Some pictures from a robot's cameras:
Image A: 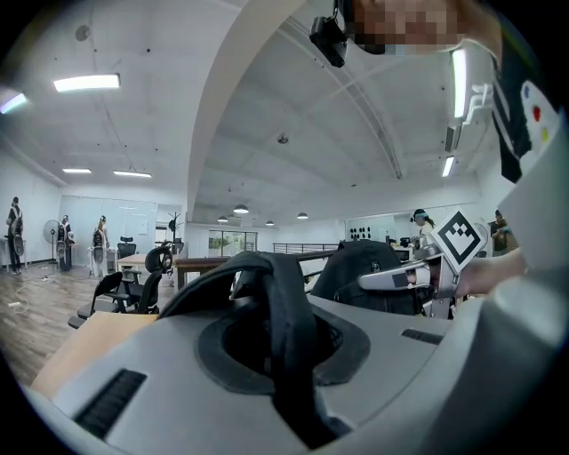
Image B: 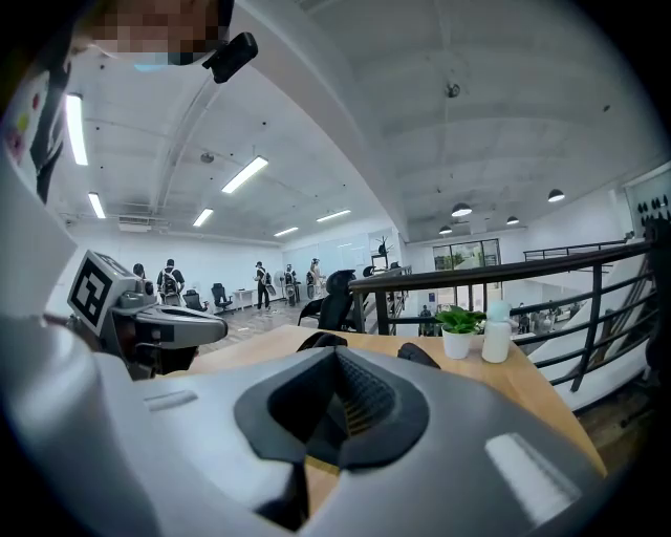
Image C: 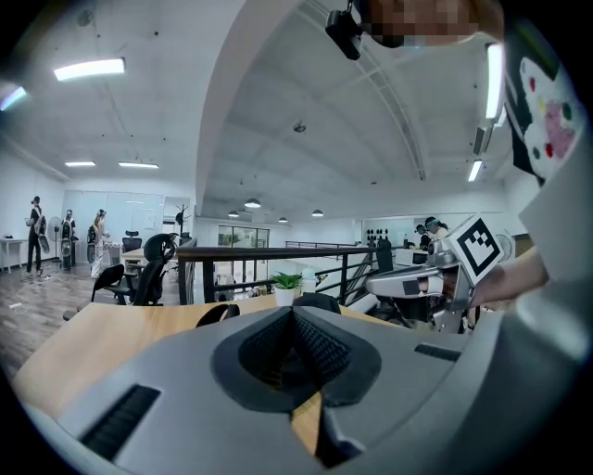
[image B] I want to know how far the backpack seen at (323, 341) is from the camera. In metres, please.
About 0.34 m.
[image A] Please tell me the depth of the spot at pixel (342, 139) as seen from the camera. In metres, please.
Roughly 2.91 m.
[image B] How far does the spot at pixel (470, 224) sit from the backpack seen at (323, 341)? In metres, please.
Around 7.91 m, point to point.
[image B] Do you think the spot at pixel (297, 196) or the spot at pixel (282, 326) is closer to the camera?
The spot at pixel (282, 326), I think.
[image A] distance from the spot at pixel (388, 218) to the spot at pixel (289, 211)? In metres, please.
Just about 5.06 m.
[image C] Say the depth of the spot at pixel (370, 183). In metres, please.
That's 5.37 m.
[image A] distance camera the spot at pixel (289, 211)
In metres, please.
About 6.97 m from the camera.
